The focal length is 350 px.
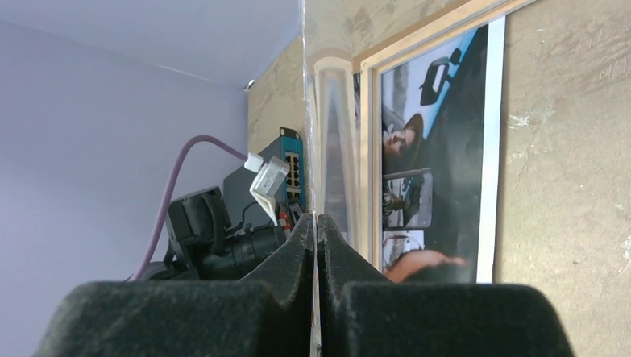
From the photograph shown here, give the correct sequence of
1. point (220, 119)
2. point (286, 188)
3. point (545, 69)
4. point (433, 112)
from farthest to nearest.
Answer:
1. point (220, 119)
2. point (286, 188)
3. point (433, 112)
4. point (545, 69)

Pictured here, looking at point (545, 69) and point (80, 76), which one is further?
point (80, 76)

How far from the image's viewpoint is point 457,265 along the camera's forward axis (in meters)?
0.35

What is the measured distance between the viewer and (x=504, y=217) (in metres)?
0.32

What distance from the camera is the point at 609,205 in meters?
0.26

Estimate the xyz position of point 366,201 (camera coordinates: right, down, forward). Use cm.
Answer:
(6.3, 2.8, 43.8)

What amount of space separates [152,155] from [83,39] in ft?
0.89

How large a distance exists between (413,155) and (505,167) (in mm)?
111

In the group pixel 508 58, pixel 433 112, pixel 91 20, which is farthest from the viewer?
pixel 91 20

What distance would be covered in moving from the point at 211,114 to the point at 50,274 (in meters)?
0.47

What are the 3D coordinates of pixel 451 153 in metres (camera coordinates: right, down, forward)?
(0.145, -0.026, 0.370)

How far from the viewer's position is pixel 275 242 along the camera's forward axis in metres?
0.39

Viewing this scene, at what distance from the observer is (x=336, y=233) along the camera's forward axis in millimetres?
118

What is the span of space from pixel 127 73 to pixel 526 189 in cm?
81.0

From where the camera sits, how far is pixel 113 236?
0.70m

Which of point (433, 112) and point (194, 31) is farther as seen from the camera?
point (194, 31)

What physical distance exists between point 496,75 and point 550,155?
9.5cm

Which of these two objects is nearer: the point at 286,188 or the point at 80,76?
the point at 286,188

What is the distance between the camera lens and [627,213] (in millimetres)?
246

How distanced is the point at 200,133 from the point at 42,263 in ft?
1.33

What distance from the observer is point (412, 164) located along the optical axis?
41.2 cm

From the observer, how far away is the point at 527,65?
0.32 meters

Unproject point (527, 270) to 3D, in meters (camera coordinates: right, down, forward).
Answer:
(0.183, 0.079, 0.296)
